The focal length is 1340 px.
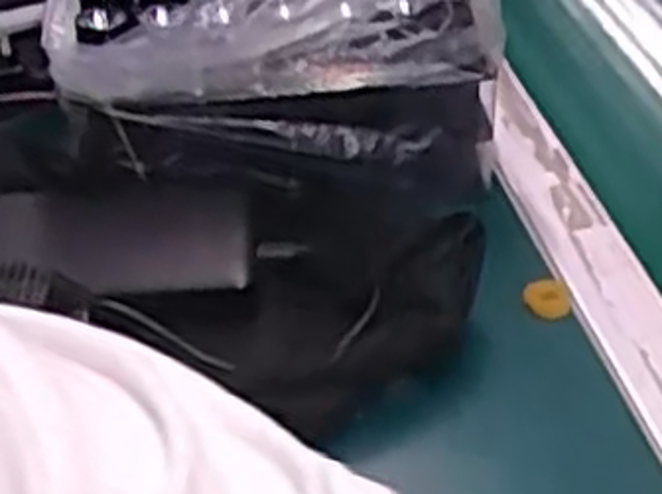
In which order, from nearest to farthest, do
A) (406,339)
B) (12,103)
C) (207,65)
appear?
(406,339) < (207,65) < (12,103)

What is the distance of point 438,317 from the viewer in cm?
55.6

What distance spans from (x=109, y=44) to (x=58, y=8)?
4.9cm

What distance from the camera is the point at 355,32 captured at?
608 millimetres

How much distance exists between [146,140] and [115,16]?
0.058m

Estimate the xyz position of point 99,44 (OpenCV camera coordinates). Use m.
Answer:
(-0.103, -0.091, 0.604)

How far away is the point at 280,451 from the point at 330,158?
1.182ft

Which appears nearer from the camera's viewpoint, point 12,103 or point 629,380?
point 629,380

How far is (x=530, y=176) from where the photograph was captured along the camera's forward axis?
68.4cm

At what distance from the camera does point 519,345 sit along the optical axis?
22.39 inches

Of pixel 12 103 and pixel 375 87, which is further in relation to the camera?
pixel 12 103

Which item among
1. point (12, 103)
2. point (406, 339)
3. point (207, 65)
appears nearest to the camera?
point (406, 339)

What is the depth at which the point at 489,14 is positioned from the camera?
64.5 cm

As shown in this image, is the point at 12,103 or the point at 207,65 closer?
the point at 207,65

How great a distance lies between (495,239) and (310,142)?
99 millimetres

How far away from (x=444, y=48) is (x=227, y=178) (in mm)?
120

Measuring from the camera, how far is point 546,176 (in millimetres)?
682

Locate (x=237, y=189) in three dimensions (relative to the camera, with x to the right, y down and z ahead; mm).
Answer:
(-43, -27, 632)

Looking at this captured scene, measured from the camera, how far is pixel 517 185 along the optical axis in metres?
0.679

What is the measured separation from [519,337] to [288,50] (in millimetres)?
166

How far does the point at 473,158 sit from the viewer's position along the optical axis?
651mm

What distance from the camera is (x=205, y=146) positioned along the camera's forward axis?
2.079 feet

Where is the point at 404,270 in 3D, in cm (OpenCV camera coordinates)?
(3.2, 1.0, 58.3)
